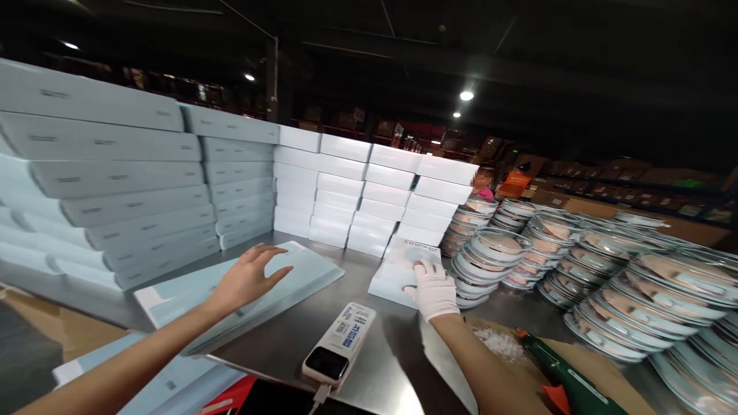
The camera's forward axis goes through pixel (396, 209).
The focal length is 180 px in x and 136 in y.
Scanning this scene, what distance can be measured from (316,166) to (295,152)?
0.079m

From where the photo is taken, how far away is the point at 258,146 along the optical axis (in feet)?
1.578

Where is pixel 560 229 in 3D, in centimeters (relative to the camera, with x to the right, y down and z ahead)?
(47.8, 7.9, 53.3)

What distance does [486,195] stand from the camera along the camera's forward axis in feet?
4.949

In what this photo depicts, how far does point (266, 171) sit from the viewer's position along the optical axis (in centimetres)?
56.9

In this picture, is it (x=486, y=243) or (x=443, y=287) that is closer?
(x=443, y=287)

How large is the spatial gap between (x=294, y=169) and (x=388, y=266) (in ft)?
1.554

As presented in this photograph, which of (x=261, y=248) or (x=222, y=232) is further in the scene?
(x=222, y=232)

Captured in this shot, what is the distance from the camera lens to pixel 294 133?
0.503m

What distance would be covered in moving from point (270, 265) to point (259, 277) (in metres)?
0.171

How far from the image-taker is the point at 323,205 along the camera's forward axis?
602 mm

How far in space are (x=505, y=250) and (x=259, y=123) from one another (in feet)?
2.359

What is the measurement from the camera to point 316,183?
57.0 centimetres

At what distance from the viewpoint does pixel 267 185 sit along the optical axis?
57.6 cm

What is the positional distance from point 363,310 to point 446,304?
0.588 feet

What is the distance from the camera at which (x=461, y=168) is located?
444 millimetres

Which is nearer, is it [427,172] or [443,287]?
[443,287]

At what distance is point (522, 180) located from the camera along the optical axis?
348.5 centimetres

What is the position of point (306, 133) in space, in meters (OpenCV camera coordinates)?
(-0.246, -0.273, 0.500)

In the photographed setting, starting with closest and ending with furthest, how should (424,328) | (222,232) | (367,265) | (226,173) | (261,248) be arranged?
1. (261,248)
2. (424,328)
3. (226,173)
4. (222,232)
5. (367,265)

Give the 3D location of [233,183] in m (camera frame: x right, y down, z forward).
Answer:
(-0.424, -0.089, 0.476)

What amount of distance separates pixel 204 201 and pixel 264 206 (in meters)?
0.186

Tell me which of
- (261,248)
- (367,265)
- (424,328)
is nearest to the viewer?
(261,248)
